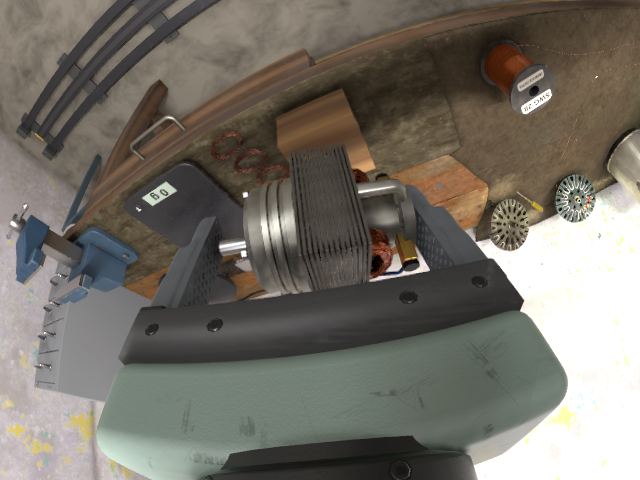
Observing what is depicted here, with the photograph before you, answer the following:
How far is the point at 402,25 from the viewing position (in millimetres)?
859

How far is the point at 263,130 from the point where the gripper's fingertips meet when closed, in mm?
248

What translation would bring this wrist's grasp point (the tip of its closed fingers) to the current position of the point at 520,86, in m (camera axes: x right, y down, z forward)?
(0.231, -0.158, 0.083)

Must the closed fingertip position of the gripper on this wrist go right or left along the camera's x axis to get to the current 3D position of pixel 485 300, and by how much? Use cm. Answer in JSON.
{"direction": "right", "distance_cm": 4.7}

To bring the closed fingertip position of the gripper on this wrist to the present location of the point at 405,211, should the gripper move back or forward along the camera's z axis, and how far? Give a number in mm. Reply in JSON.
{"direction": "back", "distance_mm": 35}

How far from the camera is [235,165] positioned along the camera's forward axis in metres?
0.401

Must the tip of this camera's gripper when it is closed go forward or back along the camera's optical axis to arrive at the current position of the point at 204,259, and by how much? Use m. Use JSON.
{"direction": "back", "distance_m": 0.032}

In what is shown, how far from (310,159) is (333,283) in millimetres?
58

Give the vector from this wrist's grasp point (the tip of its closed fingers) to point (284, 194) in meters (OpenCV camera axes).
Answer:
(-0.009, -0.006, -0.039)

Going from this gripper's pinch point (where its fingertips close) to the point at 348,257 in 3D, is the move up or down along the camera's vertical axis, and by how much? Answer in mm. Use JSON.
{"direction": "down", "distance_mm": 20}

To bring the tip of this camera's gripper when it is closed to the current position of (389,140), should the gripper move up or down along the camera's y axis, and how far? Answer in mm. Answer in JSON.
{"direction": "up", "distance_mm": 130}

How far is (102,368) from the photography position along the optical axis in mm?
632

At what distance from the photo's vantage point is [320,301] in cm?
7.5

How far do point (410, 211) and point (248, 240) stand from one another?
72 millimetres

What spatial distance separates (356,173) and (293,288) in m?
0.064

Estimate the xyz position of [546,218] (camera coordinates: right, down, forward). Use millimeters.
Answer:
(580, -55, 599)

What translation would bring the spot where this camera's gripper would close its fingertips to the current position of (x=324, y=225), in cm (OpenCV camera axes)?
(0.8, 0.8, -5.1)

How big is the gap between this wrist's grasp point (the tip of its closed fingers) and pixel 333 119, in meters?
0.180

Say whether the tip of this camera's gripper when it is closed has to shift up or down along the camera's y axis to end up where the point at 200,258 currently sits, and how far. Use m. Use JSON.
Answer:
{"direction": "down", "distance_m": 0.022}

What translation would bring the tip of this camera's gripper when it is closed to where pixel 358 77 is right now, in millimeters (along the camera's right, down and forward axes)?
(52, -180, 150)
